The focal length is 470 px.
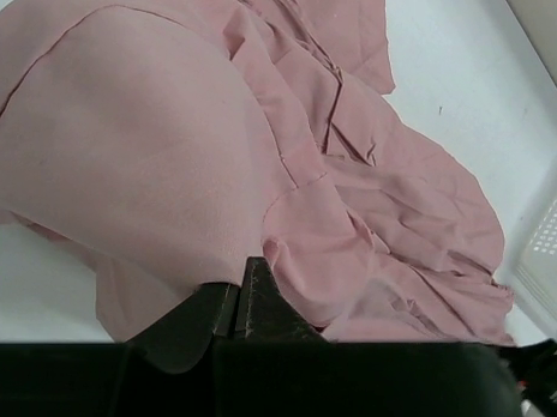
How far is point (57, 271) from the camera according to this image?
399 mm

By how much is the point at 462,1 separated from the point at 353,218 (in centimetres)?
30.1

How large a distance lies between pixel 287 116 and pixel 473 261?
1.143ft

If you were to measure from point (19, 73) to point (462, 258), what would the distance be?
0.54 m

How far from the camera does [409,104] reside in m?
0.56

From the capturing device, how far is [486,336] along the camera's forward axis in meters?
0.65

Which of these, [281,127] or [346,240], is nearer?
[281,127]

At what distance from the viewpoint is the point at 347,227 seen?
0.49 m

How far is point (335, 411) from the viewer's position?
32mm

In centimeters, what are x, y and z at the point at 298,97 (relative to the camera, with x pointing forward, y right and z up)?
(43.6, 1.8, 10.2)

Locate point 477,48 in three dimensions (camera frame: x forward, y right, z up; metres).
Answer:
(0.596, 0.248, 0.200)

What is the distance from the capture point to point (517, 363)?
2.057ft

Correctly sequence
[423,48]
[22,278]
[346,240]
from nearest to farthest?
[22,278] < [346,240] < [423,48]

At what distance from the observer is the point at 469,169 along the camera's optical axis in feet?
2.10

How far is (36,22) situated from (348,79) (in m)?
0.31

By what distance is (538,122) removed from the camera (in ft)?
2.28

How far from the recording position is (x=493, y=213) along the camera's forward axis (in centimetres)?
65.5

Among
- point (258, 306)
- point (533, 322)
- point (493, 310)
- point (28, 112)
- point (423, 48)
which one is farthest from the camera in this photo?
point (533, 322)

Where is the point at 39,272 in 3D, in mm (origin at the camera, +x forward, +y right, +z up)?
(391, -204, -55)

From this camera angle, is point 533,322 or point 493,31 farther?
point 533,322

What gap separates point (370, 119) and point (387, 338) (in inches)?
9.93

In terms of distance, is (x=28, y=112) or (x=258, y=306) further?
(x=28, y=112)

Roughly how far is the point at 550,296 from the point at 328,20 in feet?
1.91
